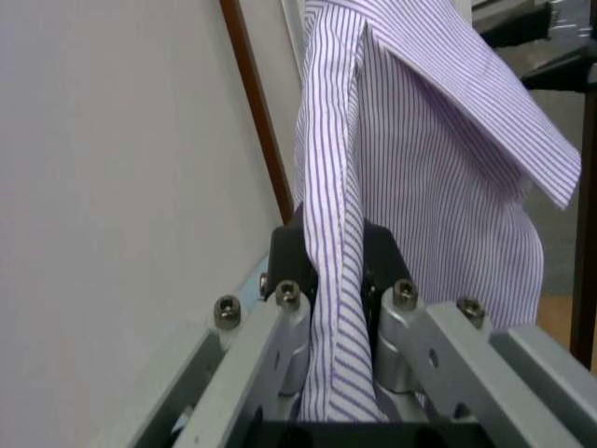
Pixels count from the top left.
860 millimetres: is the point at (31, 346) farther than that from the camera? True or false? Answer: False.
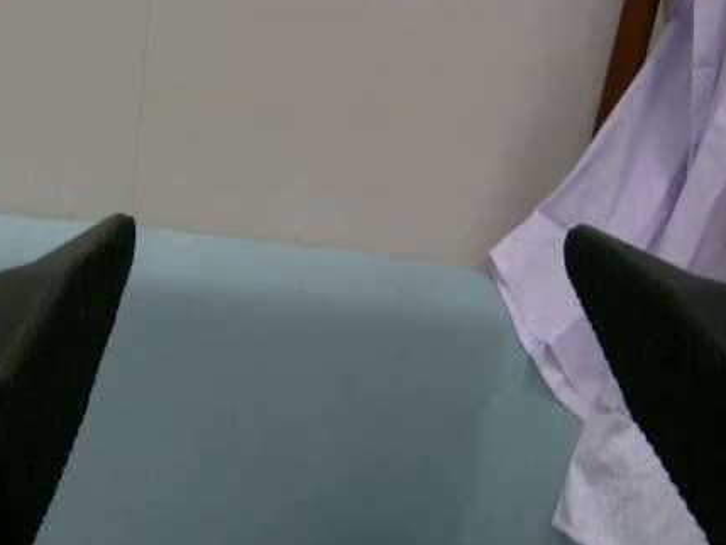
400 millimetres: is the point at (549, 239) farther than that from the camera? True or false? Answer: True.
